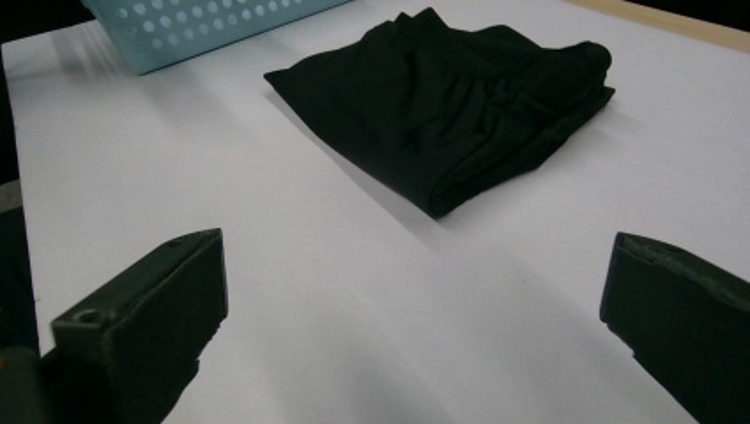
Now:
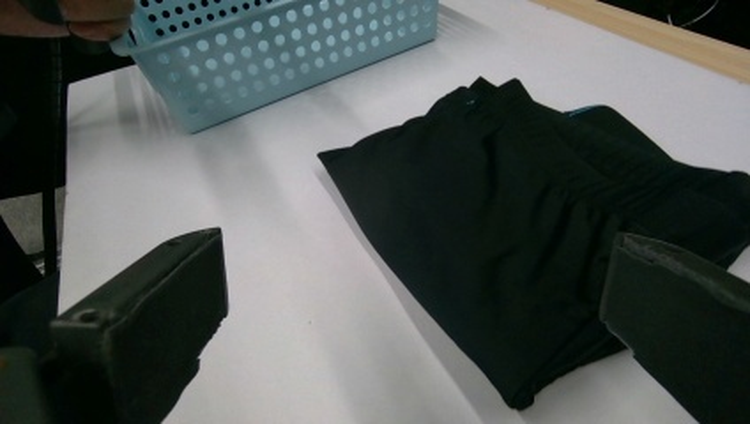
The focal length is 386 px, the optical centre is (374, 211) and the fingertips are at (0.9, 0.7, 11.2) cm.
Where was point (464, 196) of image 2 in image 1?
[391, 92]
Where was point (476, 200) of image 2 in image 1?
[401, 93]
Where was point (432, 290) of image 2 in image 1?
[365, 151]
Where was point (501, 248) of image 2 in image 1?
[421, 120]
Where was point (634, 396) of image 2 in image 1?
[521, 206]
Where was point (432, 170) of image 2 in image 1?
[364, 77]
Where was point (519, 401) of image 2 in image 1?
[435, 208]
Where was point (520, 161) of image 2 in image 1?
[436, 65]
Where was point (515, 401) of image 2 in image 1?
[432, 207]
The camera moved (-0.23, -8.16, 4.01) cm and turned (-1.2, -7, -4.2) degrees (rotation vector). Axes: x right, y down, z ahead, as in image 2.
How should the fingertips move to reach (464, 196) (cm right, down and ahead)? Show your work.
Same point in image 1: (391, 92)
Lens distortion: small
Without the rotation = (391, 92) rotated by (1.2, 7, 4.2) degrees = (448, 85)
Parallax in y = 85 - 196 = -111 px
Pixels from centre = 85 - 211 = -126 px
Depth = (focal length · move down - pixels from centre · move ahead) / parallax = (386 · (-8.16) - (-126) · 4.01) / (-111) = (-3149.76 - (-505.26)) / (-111) = -2644.5 / (-111) = 23.8 cm
Right of the camera = (x - centre x) · depth / focal length = (464 - 374) · 23.8 / 386 = 5.5 cm
Down from the camera = (y - centre y) · depth / focal length = (196 - 211) · 23.8 / 386 = -0.9 cm
Offset = (right, down, depth) - fingertips = (5.5, -0.9, 23.8) - (0.9, 0.7, 11.2) = (4.6, -1.6, 12.6) cm
Would the fingertips close on that exact spot? no
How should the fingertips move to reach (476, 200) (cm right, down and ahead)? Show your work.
Same point in image 1: (401, 93)
Lens distortion: small
Without the rotation = (401, 93) rotated by (1.2, 7, 4.2) degrees = (459, 86)
Parallax in y = 86 - 200 = -114 px
Pixels from centre = 86 - 211 = -125 px
Depth = (focal length · move down - pixels from centre · move ahead) / parallax = (386 · (-8.16) - (-125) · 4.01) / (-114) = (-3149.76 - (-501.25)) / (-114) = -2648.51 / (-114) = 23.2 cm
Right of the camera = (x - centre x) · depth / focal length = (476 - 374) · 23.2 / 386 = 6.1 cm
Down from the camera = (y - centre y) · depth / focal length = (200 - 211) · 23.2 / 386 = -0.7 cm
Offset = (right, down, depth) - fingertips = (6.1, -0.7, 23.2) - (0.9, 0.7, 11.2) = (5.2, -1.4, 12.0) cm
Would the fingertips close on that exact spot? no
